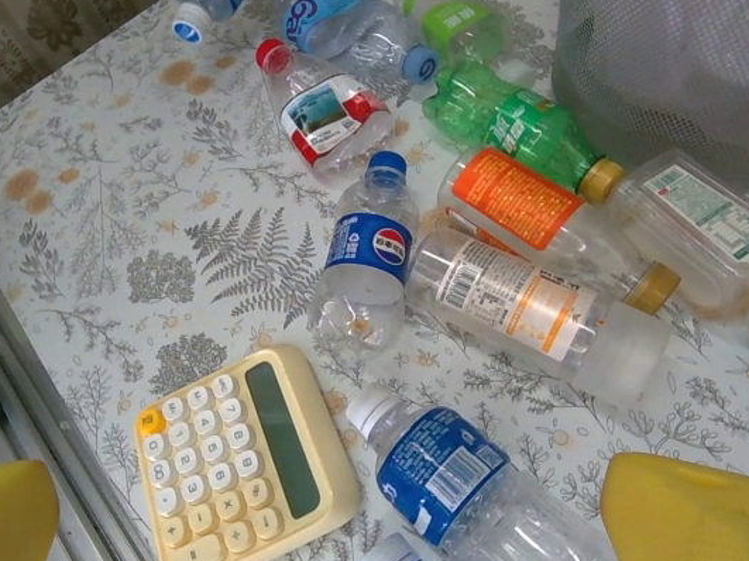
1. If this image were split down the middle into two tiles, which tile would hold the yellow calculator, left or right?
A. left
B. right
A
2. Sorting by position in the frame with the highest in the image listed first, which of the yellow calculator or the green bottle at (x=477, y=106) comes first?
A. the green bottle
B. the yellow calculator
A
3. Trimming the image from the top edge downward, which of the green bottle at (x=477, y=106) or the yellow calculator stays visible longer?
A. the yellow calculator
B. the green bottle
A
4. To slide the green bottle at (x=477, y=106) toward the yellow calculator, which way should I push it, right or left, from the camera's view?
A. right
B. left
B
